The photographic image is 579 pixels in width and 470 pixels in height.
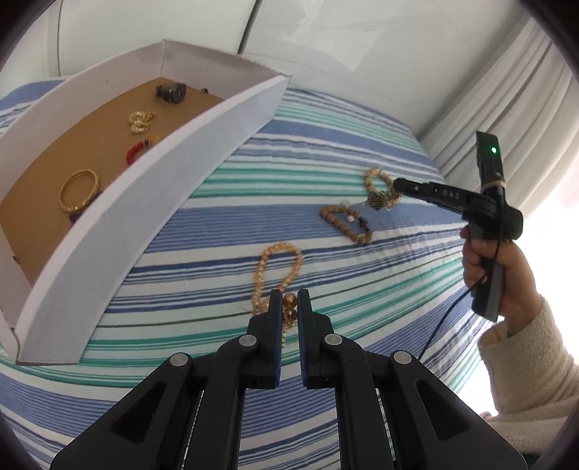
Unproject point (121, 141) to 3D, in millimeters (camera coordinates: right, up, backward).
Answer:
(-251, 147, -243)

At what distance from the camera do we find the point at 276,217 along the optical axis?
28.2 centimetres

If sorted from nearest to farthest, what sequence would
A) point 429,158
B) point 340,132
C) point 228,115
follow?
1. point 228,115
2. point 340,132
3. point 429,158

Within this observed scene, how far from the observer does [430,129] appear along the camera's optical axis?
0.699 m

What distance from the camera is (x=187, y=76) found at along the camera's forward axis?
341mm

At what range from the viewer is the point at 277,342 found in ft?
0.239

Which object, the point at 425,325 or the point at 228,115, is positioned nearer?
the point at 228,115

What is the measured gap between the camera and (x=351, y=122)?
1.665ft

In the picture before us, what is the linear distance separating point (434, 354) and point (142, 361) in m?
0.389

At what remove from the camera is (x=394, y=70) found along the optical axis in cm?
47.6

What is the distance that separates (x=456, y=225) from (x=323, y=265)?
45.3 centimetres

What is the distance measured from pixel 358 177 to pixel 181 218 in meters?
0.309

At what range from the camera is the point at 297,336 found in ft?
0.726

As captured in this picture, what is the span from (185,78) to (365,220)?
460 mm

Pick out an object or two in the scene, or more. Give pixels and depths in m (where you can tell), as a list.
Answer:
- brown wooden bead bracelet (347, 224)
- white cardboard box (152, 203): 0.176 m
- dark watch (172, 92): 0.294 m
- amber bead bracelet (277, 269)
- gold bangle (78, 190)

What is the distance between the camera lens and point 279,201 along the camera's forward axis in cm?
29.6

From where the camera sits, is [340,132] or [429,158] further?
[429,158]

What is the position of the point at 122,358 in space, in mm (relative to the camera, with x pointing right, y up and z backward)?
(-160, -114, -147)
